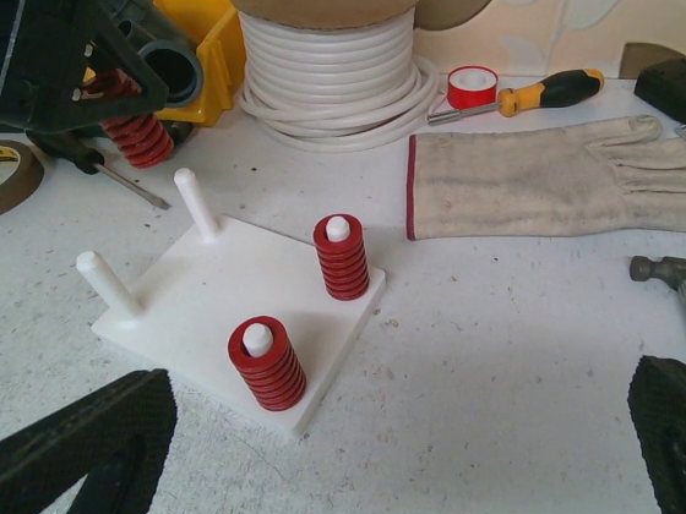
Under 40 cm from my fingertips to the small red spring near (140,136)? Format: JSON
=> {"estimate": true}
